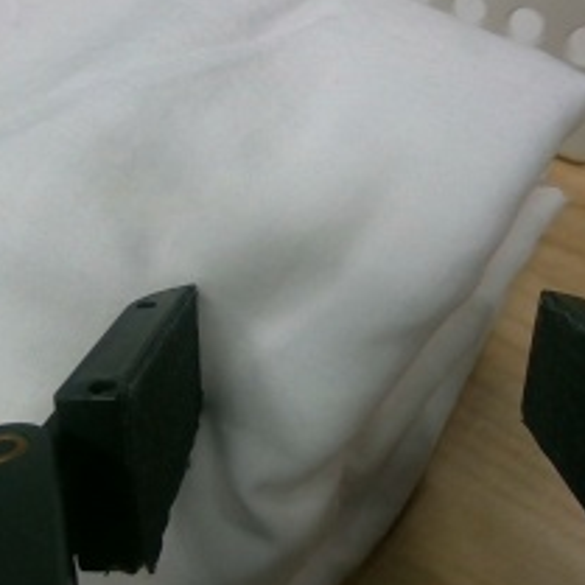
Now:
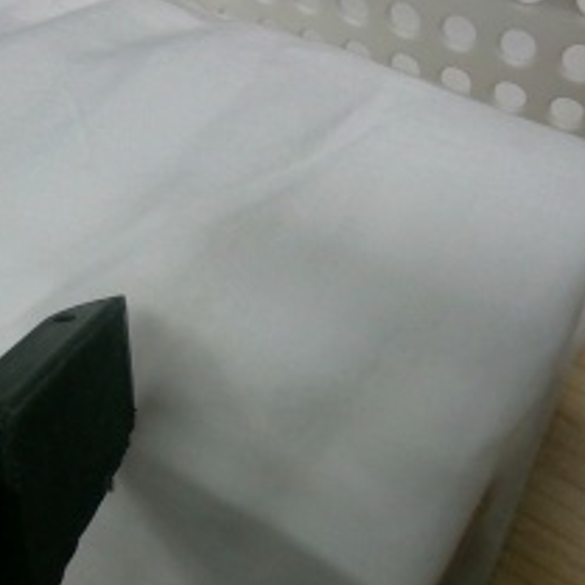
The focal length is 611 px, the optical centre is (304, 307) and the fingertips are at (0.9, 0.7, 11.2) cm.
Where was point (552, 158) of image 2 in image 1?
[502, 62]
